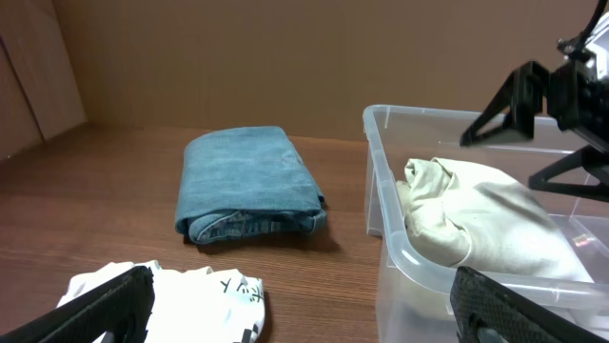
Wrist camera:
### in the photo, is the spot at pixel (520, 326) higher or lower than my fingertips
In the photo, the spot at pixel (520, 326) appears lower than the fingertips.

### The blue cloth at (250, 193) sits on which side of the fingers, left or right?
The blue cloth at (250, 193)? left.

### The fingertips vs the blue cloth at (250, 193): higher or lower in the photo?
The fingertips are lower in the photo.

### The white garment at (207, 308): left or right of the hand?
Pretty sure it's left.

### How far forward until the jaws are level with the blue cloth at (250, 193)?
The blue cloth at (250, 193): 24 cm.

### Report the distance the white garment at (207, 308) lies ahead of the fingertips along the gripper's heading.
10 cm forward.

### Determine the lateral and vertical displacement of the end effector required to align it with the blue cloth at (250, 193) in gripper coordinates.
Move the gripper 6 cm left and 11 cm down.

